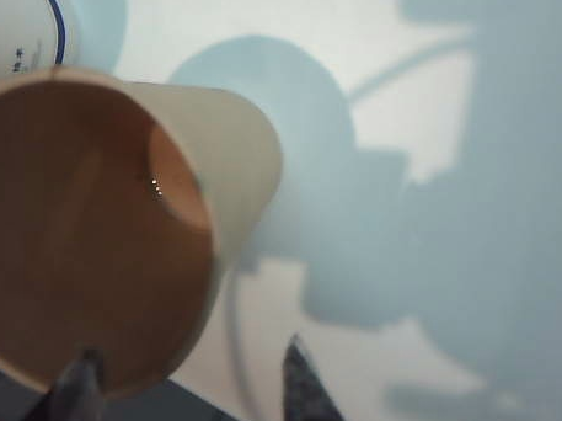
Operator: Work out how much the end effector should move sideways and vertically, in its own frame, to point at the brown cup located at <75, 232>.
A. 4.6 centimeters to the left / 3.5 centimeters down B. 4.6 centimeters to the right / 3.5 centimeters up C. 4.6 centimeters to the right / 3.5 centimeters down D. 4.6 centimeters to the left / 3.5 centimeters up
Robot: A
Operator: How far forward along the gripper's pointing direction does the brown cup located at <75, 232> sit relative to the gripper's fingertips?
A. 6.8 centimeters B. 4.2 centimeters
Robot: A
